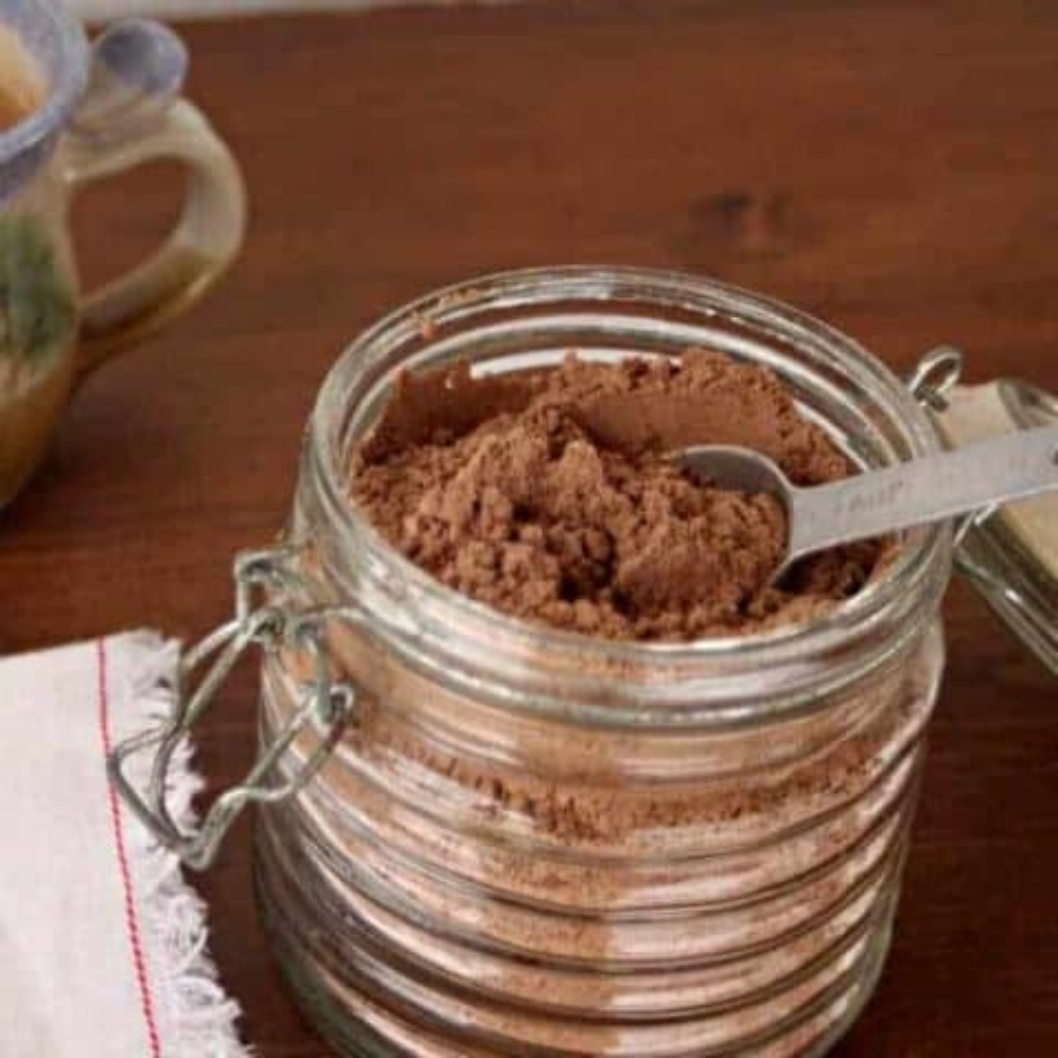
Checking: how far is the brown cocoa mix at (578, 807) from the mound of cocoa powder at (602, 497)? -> ~0.053 m
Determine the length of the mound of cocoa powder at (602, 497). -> around 0.085 m
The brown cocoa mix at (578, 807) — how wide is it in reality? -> 0.103 m, roughly.
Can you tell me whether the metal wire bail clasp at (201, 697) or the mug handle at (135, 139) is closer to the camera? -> Should be the metal wire bail clasp.
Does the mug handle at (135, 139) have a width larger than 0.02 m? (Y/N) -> Y.
